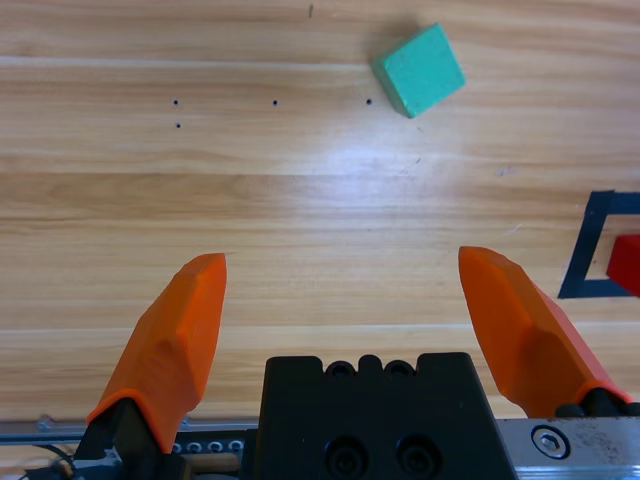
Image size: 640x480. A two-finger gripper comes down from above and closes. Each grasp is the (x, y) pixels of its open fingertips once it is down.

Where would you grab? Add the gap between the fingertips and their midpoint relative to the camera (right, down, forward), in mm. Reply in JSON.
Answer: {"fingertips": [[409, 6], [411, 130]], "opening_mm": 78, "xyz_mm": [62, -115, 264]}

